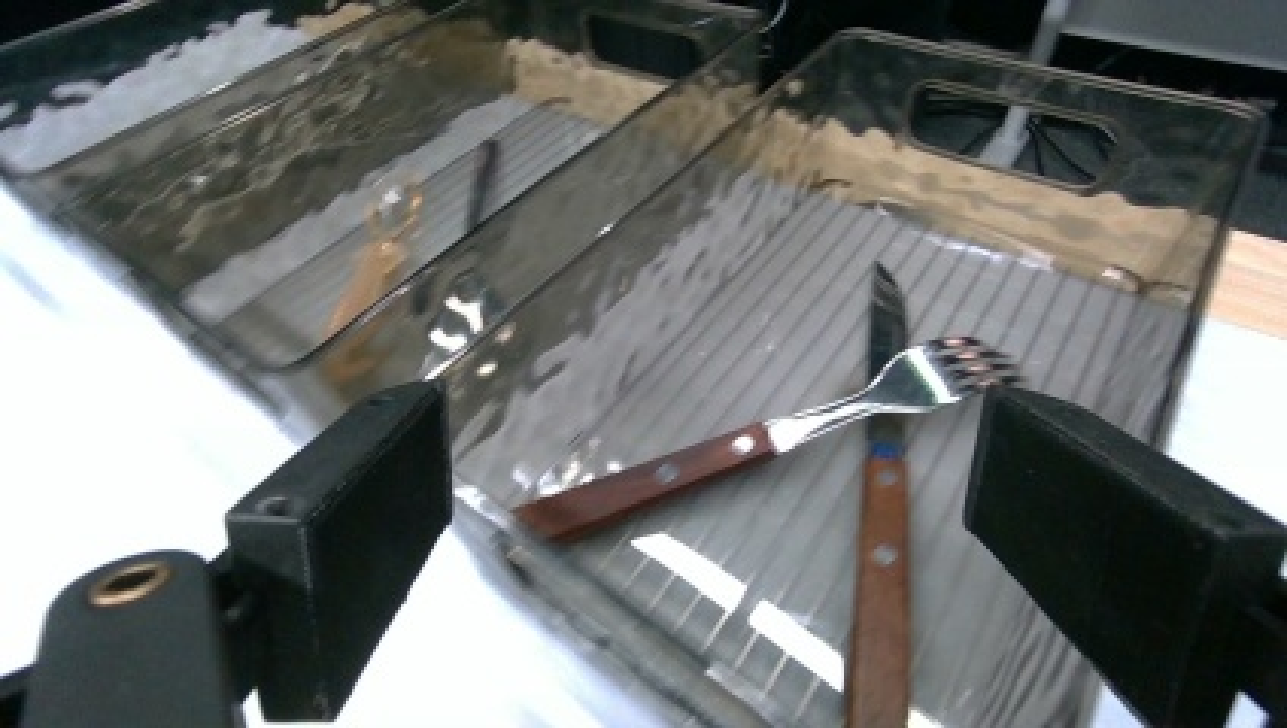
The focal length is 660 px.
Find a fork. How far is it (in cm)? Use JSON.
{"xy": [945, 371], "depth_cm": 23.8}
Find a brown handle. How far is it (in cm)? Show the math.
Pixel: (878, 677)
Opposite edges: (857, 591), (906, 591)
Size in pixels = 906 - 857 = 49 px
Real size: about 1.4 cm
Depth = focal length * real size / size in pixels = 660 * 1.4 / 49 = 18.9 cm
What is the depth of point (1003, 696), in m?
0.18
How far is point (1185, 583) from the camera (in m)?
0.06
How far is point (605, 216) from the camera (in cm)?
26.5
